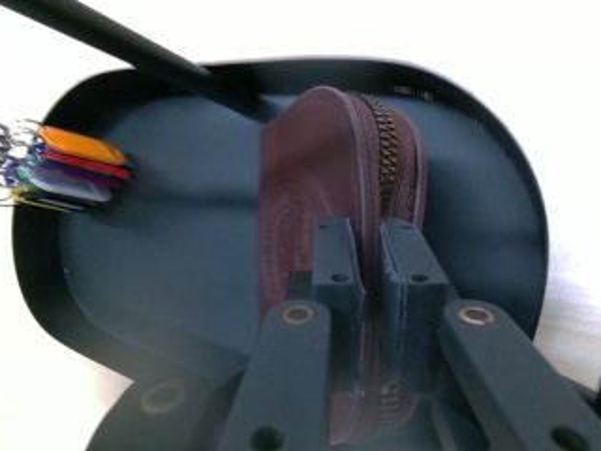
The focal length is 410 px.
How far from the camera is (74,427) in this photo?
0.846ft

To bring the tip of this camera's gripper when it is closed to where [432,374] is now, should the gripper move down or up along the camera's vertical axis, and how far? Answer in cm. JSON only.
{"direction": "down", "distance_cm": 2.3}

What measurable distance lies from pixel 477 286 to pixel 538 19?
0.341ft

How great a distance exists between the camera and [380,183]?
113 millimetres

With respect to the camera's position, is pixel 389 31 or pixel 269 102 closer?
pixel 389 31

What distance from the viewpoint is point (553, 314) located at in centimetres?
13.8

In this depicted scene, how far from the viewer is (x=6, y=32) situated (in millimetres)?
350

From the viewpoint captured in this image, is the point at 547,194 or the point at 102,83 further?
the point at 102,83

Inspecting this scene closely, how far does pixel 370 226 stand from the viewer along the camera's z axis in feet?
0.35

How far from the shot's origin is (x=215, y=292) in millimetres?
212

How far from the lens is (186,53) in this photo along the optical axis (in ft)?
0.79

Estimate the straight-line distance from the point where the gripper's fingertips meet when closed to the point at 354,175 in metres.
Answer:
0.02

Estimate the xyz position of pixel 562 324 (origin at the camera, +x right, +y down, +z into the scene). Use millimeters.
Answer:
(92, 35, 136)

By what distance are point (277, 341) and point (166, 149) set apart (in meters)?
0.20

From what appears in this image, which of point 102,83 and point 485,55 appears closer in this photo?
point 485,55

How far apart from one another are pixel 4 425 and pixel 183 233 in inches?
8.06

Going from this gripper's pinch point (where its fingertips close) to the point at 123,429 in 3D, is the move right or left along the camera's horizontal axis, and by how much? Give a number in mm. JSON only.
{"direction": "left", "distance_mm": 38}

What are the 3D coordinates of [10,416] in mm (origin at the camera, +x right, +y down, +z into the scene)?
(-199, 131, 292)

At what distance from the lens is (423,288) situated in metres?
0.07

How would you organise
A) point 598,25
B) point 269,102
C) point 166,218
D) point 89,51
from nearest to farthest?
point 598,25
point 269,102
point 166,218
point 89,51

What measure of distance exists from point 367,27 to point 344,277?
147 millimetres

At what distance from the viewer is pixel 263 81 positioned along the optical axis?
0.627 feet

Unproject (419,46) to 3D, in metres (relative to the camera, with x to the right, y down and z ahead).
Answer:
(0.051, -0.077, 0.171)

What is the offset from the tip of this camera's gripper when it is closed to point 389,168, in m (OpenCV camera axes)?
(0.010, -0.023, 0.007)

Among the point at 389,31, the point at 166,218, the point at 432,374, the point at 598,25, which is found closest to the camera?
the point at 432,374

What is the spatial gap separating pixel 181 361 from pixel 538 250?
0.588ft

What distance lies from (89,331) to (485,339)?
0.25 meters
